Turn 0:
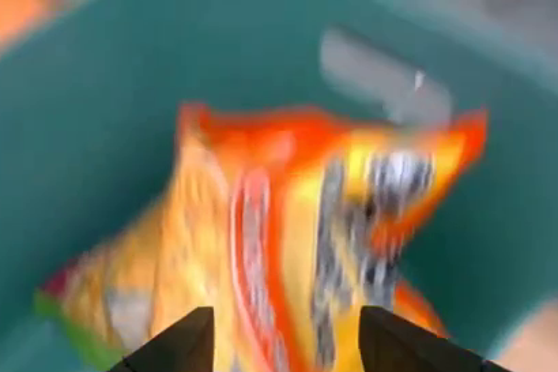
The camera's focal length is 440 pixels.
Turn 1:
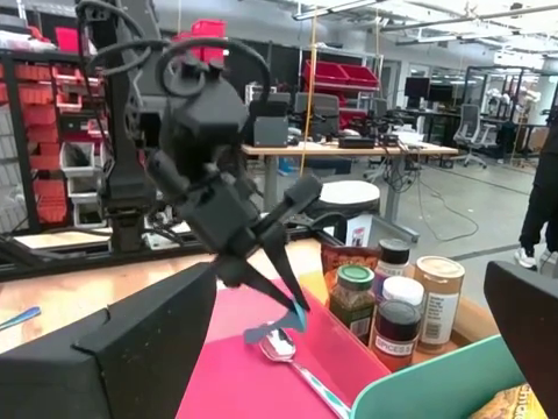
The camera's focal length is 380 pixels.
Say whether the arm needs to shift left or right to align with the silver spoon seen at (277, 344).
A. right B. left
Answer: B.
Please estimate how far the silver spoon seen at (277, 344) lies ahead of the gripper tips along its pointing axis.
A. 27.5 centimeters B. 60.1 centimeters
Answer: A.
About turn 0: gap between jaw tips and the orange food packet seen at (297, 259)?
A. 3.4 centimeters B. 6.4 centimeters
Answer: A.
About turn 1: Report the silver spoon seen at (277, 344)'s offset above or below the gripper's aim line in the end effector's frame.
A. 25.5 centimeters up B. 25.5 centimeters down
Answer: B.
